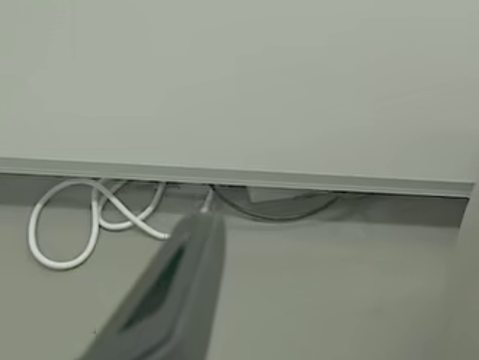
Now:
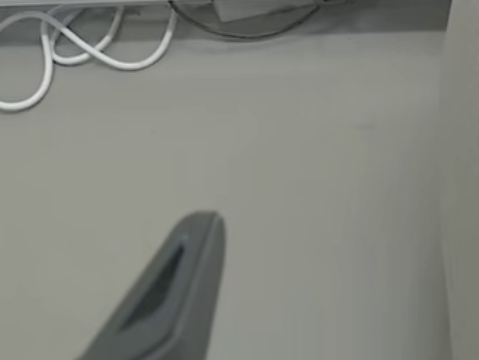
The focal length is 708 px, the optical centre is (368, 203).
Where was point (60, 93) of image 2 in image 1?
[102, 256]
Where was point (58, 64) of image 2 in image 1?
[104, 229]
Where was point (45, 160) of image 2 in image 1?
[78, 317]
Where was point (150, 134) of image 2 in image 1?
hidden
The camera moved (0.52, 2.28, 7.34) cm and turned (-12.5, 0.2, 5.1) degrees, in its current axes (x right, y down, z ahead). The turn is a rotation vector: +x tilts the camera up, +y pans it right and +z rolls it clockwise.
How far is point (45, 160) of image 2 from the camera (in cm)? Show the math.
Same point in image 1: (78, 317)
Lens distortion: small
Corrected for the turn = (78, 317) rotated by (12.5, -0.2, -5.1) degrees = (84, 187)
Disparity in x = 84 - 45 = 39 px
Pixels from centre = 84 - 368 = -284 px
Depth = (focal length * move right - pixels from centre * move ahead) / disparity = (708 * 0.52 - (-284) * 7.34) / 39 = (368.16 - (-2084.56)) / 39 = 2452.72 / 39 = 62.9 cm
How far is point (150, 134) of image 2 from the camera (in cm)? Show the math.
Same point in image 1: hidden, so can't triangulate
Estimated depth ~ 64.6 cm
